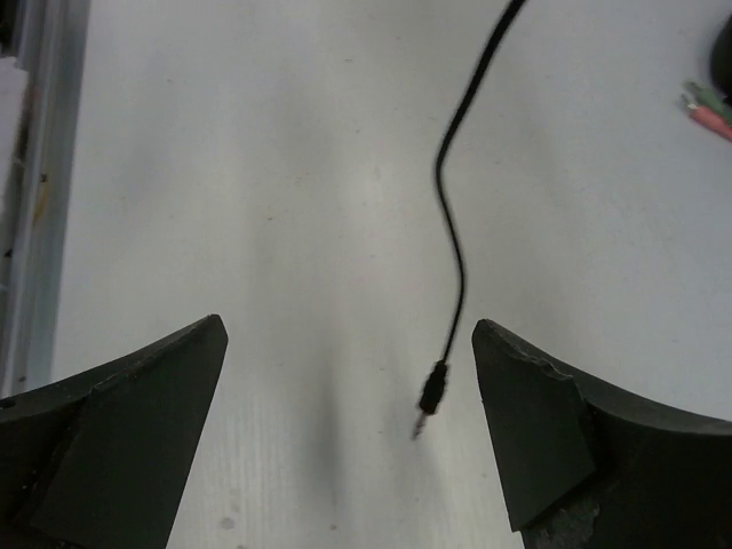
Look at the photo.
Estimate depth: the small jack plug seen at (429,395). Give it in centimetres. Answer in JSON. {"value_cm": 25.2}
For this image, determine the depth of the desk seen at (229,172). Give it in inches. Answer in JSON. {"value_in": 12.0}
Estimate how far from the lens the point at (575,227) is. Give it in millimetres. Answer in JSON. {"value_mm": 289}
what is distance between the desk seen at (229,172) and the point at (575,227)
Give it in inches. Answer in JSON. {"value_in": 9.2}
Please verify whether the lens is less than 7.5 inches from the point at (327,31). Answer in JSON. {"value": false}
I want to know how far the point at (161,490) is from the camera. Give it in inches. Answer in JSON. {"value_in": 4.2}
